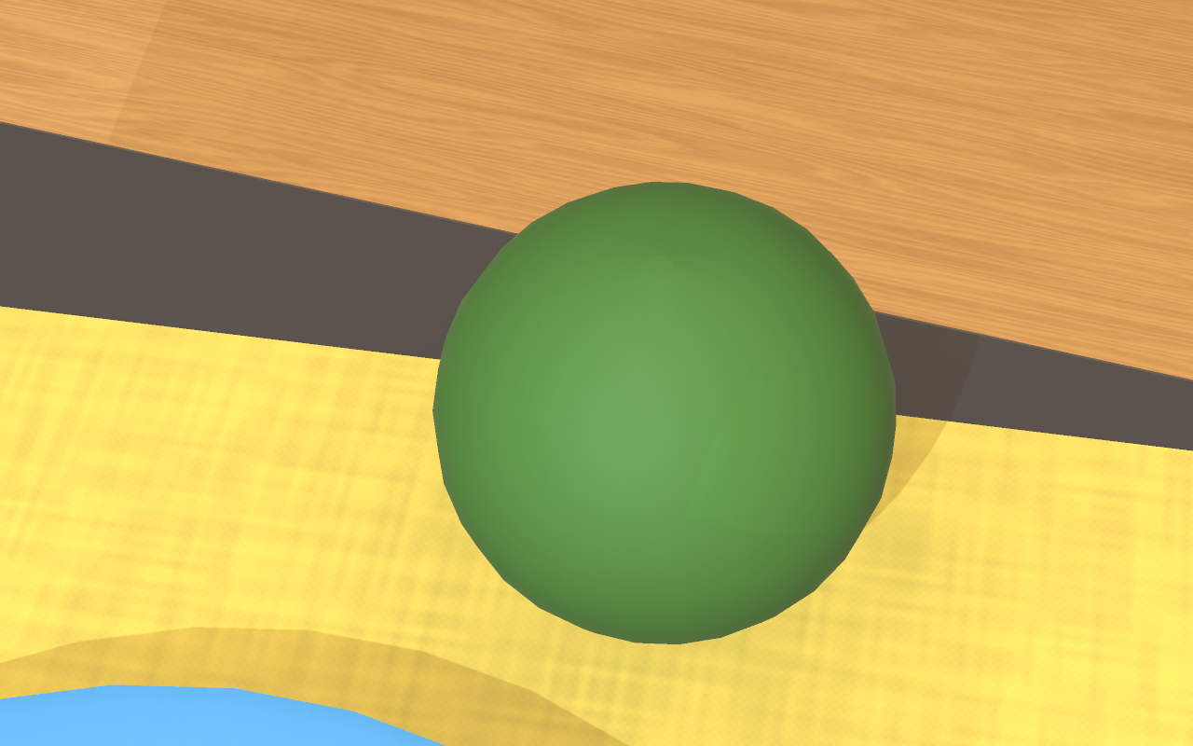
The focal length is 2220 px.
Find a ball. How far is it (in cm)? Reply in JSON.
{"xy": [665, 412], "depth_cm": 28.8}
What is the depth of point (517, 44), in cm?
169.8
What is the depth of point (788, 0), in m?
1.715
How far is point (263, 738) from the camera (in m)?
0.312
